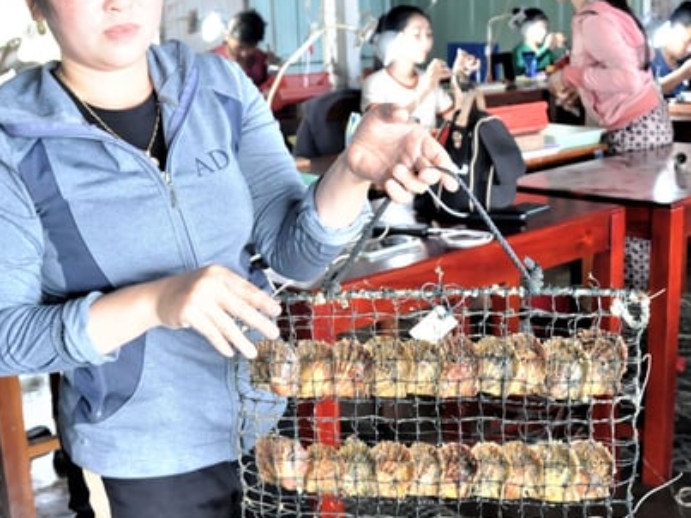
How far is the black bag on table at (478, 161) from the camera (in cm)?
292.6
